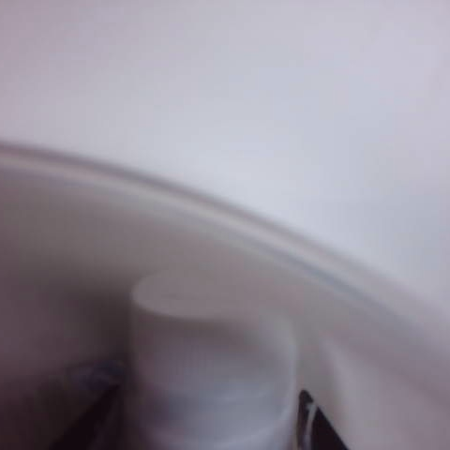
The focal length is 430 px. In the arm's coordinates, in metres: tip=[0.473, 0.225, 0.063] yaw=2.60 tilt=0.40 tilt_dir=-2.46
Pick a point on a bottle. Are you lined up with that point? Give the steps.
Bottle: pixel (212, 346)
Spot straight below the gripper: (208, 371)
Offset right in the picture ≈ 0.001 m
Offset up in the picture ≈ 0.005 m
Picture right, in the arm's axes = (cos(yaw), sin(yaw)) = (cos(2.60), sin(2.60)) = (-0.857, 0.516)
Picture up, in the arm's axes = (-sin(yaw), cos(yaw)) = (-0.516, -0.857)
Move = offset right * picture right + offset up * picture up = 0.001 * (-0.857, 0.516) + 0.005 * (-0.516, -0.857) = (-0.003, -0.004) m
Goal = tip + move = (0.473, 0.225) + (-0.003, -0.004) = (0.470, 0.221) m
Length of the move = sqrt((-0.003)^2 + (-0.004)^2) = 0.005 m
Lined up (within 0.02 m)? 0.005 < 0.02, so yes
